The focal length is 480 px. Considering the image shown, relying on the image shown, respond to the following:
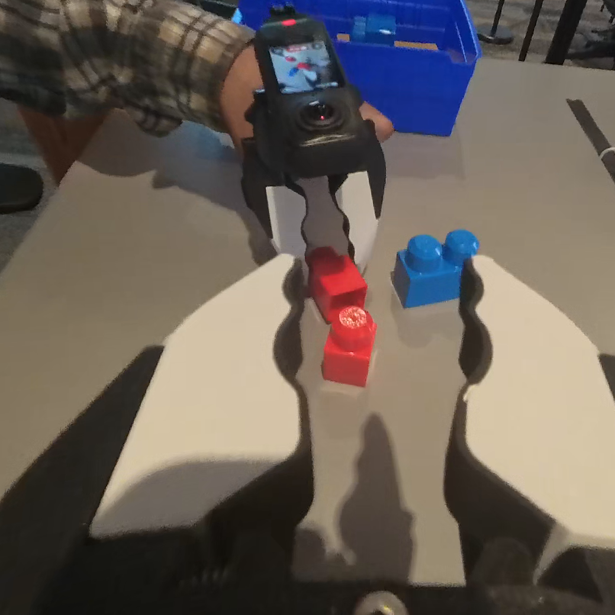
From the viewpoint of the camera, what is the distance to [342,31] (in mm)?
651

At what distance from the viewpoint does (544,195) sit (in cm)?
48.2

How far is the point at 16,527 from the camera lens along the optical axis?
0.069m

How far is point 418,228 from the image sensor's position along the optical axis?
44.8cm

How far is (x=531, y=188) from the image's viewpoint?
48.9 cm

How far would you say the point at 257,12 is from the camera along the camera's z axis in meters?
0.651

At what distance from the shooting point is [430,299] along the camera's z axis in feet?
1.265

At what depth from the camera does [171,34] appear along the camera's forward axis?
1.159ft
